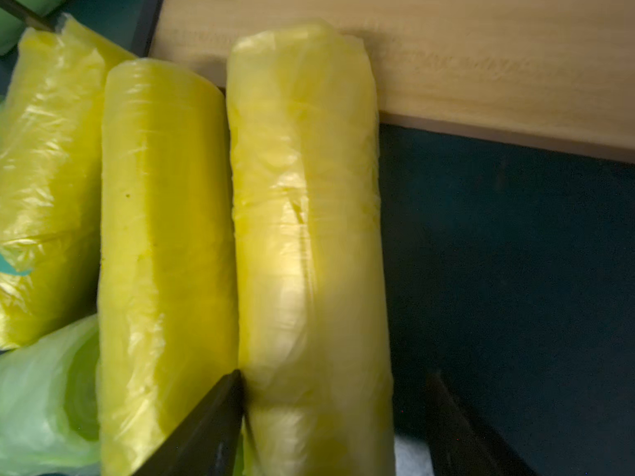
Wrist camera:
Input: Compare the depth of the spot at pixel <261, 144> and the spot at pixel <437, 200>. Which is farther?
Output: the spot at pixel <437, 200>
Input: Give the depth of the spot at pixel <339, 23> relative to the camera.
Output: ~13.0cm
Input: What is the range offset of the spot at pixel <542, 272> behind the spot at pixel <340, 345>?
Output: ~2.1cm
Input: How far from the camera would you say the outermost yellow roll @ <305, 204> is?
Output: ~8.4cm
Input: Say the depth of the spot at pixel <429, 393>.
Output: ~8.9cm
